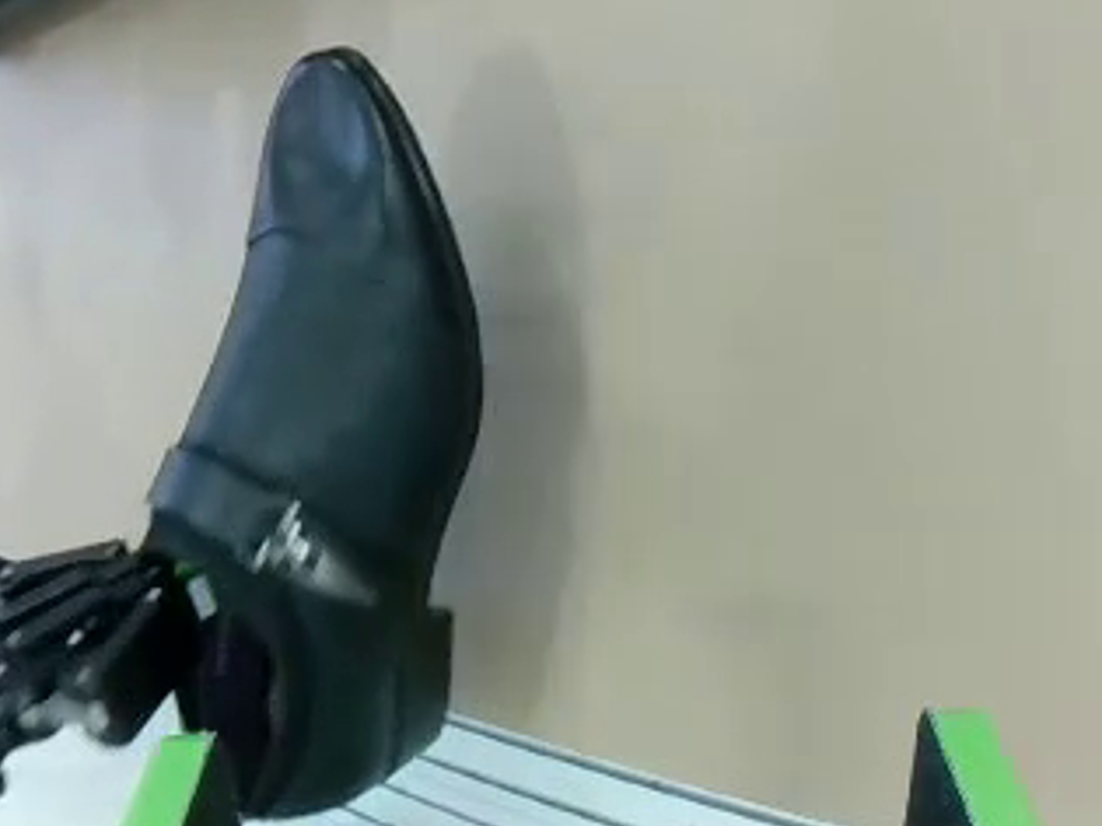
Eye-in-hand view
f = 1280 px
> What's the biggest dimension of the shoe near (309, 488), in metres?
Approximately 0.26 m
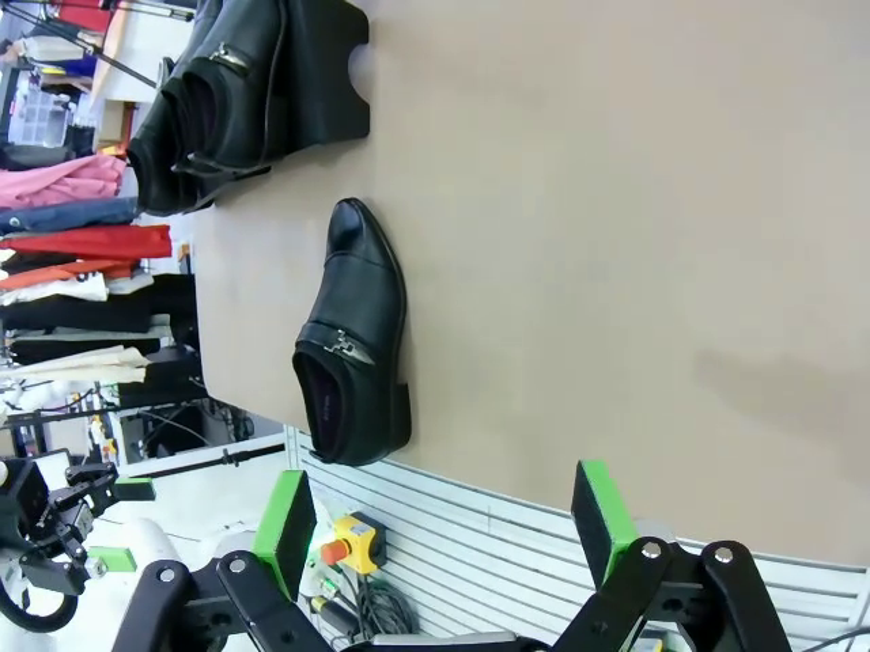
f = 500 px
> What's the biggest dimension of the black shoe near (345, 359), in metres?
Approximately 0.27 m
